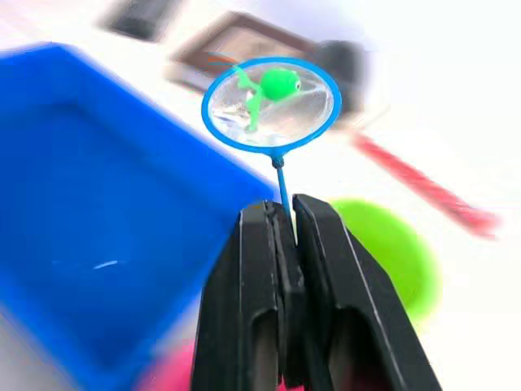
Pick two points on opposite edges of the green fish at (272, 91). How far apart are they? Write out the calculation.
Actual span ≈ 2.8 cm
Opposite edges: (252, 97), (300, 85)
Span in the image = √((300 − 252)² + (97 − 85)²) = 49 px
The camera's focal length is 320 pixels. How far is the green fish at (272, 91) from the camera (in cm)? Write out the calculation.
Depth = focal length × actual span / span in the image = 320 × 2.8 / 49 = 18.3 cm
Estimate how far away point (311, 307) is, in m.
0.063
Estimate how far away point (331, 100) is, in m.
0.169
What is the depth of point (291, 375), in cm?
6.5
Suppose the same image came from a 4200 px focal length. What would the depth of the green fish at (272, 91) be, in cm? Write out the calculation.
Depth = focal length × actual span / span in the image = 4200 × 2.8 / 49 = 240.0 cm
